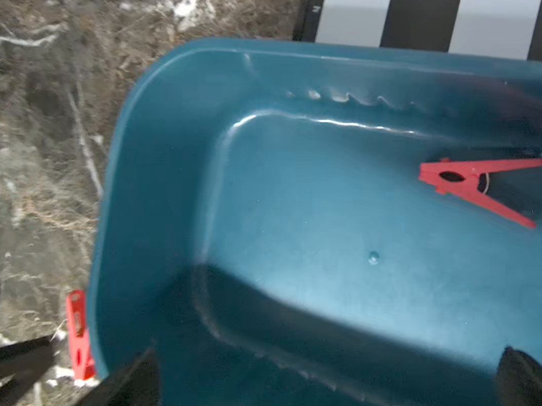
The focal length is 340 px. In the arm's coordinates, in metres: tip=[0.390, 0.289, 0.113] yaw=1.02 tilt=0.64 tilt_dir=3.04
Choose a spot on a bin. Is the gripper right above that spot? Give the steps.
Bin: pixel (157, 112)
Spot straight below the gripper: (378, 291)
Gap right in the image ≈ -0.103 m
Gap up in the image ≈ 0.086 m
Image right, in the arm's axes = (cos(yaw), sin(yaw)) = (cos(1.02), sin(1.02)) = (0.523, 0.852)
Image up, in the arm's axes = (-sin(yaw), cos(yaw)) = (-0.852, 0.523)
Move = gap right × image right + gap up × image up = -0.103 × (0.523, 0.852) + 0.086 × (-0.852, 0.523) = (-0.127, -0.043) m
Goal = tip + move = (0.390, 0.289) + (-0.127, -0.043) = (0.263, 0.246) m
Length of the move = √((-0.127)² + (-0.043)²) = 0.134 m
Lined up (within 0.02 m)? 0.134 ≥ 0.02, so no
